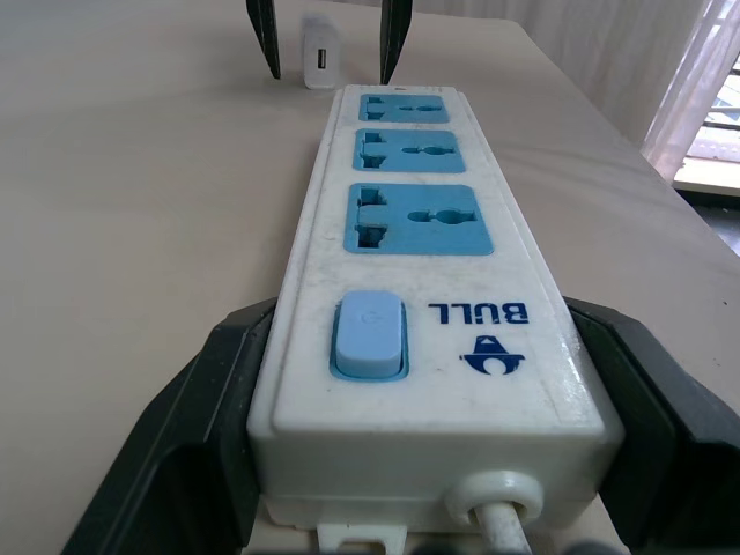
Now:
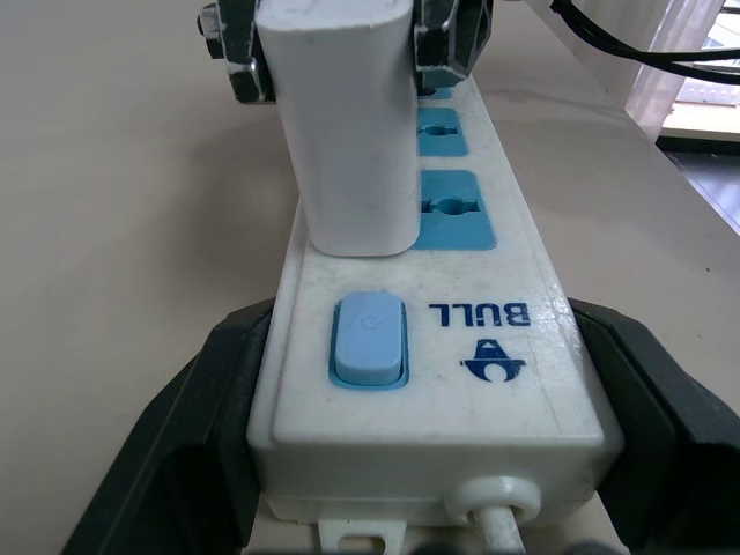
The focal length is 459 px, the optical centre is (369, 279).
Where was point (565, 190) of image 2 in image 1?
[571, 228]
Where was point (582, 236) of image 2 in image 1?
[585, 273]
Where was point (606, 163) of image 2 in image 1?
[612, 205]
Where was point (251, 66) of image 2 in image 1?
moved
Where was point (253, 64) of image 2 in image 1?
moved
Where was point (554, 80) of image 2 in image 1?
[564, 124]
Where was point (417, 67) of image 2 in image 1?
moved
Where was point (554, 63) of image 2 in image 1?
[564, 108]
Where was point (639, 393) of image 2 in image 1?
on the gripper
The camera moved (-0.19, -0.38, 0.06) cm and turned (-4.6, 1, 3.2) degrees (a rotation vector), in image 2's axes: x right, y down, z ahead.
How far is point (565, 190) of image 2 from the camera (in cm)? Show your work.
Match in image 1: (571, 228)
Lens distortion: small
With the camera's turn undone = (571, 228) rotated by (4.6, -1, -3.2) degrees = (560, 180)
Parallax in y = 180 - 190 = -10 px
Pixels from centre = 180 - 279 = -99 px
Depth = (focal length * move down - pixels from centre * move ahead) / parallax = (459 * (-0.38) - (-99) * 0.06) / (-10) = (-174.42 - (-5.94)) / (-10) = -168.48 / (-10) = 16.8 cm
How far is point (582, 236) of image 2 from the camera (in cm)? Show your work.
Match in image 1: (585, 273)
Lens distortion: small
With the camera's turn undone = (585, 273) rotated by (4.6, -1, -3.2) degrees = (575, 224)
Parallax in y = 224 - 236 = -12 px
Pixels from centre = 224 - 279 = -55 px
Depth = (focal length * move down - pixels from centre * move ahead) / parallax = (459 * (-0.38) - (-55) * 0.06) / (-12) = (-174.42 - (-3.3)) / (-12) = -171.12 / (-12) = 14.3 cm
